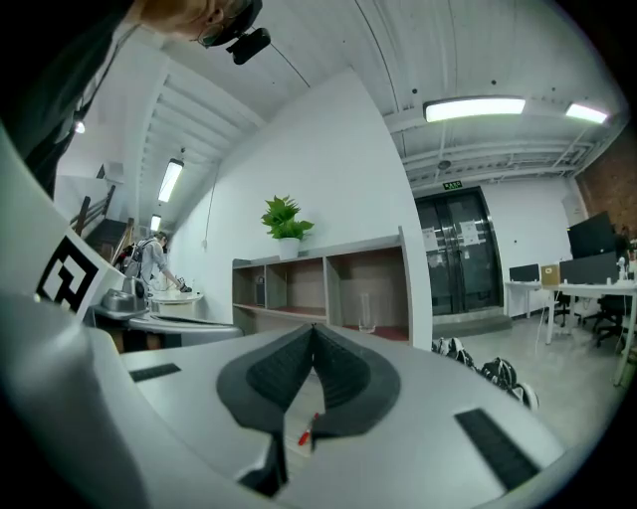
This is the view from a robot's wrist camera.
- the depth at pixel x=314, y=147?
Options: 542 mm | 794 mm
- 794 mm
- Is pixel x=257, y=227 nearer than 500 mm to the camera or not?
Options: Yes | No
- No
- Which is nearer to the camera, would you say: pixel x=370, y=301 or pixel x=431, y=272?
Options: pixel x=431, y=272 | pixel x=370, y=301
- pixel x=370, y=301
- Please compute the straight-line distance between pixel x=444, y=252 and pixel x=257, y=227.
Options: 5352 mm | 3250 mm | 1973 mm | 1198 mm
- 3250 mm
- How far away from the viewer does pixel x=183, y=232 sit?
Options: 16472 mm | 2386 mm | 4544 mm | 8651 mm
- 2386 mm
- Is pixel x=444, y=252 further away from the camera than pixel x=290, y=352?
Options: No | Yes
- Yes
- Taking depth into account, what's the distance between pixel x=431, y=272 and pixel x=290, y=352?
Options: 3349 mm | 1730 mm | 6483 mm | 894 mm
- 3349 mm
